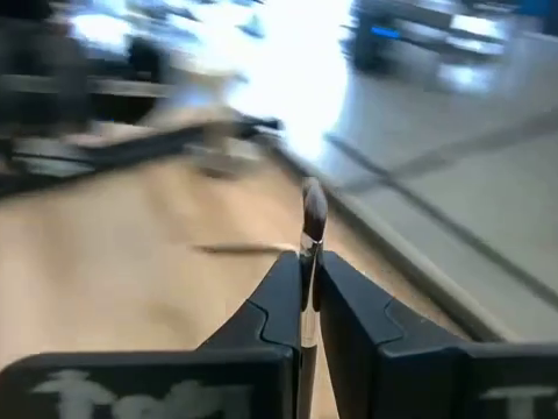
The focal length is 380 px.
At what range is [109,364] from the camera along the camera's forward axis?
0.115 feet

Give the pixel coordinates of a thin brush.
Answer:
(313, 238)

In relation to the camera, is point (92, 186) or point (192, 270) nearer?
point (192, 270)

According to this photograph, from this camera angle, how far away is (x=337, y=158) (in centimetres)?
224.4

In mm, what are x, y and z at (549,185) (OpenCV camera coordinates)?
(1481, -130, 2052)

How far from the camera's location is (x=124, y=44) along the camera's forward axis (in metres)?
0.26

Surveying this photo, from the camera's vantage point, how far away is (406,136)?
8.104ft

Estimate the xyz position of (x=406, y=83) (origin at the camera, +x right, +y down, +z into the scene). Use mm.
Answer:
(1089, -1079, 3214)

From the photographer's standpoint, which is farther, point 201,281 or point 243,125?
point 243,125

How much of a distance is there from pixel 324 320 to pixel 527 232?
2.03 m

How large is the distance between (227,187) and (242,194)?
2.9cm

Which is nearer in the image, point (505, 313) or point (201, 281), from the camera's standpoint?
point (201, 281)

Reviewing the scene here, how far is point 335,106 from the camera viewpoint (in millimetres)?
2821

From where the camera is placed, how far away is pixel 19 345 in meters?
0.36

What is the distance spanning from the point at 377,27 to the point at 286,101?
1.09 metres

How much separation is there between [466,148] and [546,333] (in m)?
1.32

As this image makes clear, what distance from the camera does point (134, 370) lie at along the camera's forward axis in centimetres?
3.4

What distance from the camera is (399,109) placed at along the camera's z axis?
2.79 metres
